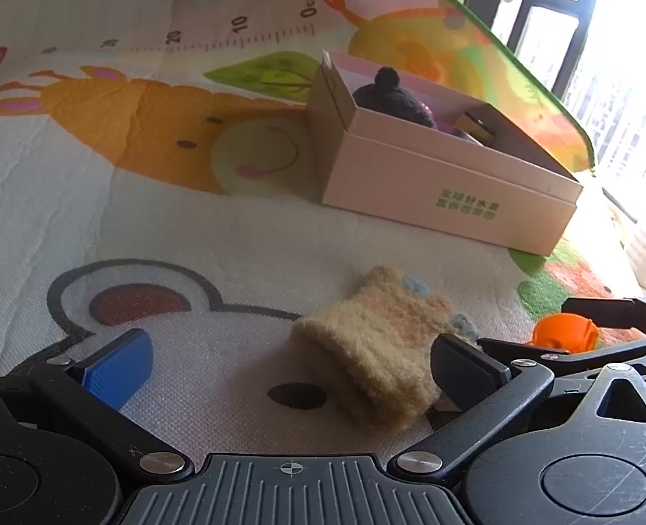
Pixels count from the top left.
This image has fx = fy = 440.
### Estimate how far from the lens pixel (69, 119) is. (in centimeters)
26.3 cm

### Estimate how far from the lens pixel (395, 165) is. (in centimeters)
26.6 cm

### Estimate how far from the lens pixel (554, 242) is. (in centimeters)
31.6 cm

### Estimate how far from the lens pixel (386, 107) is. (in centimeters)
29.5 cm

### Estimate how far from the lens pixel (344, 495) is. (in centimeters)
5.6 cm

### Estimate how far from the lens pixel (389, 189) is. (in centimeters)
27.6 cm

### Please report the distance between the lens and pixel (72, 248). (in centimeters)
17.9 cm

